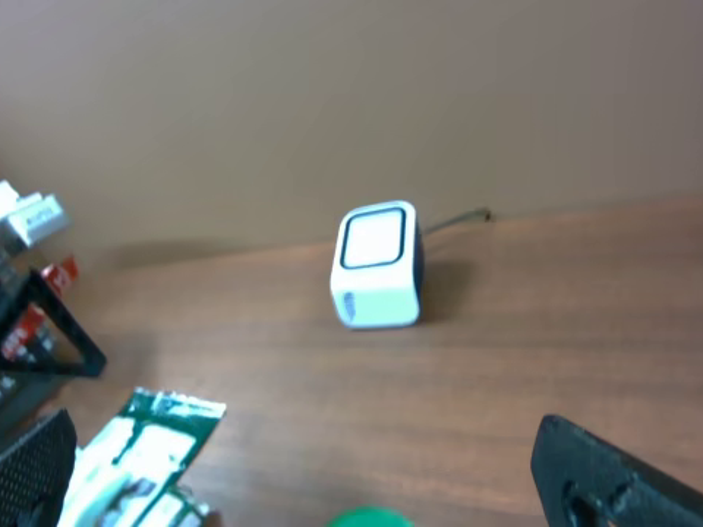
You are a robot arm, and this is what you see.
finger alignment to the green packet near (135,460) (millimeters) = left: 163; down: 288
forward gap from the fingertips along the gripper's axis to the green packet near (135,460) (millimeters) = 259
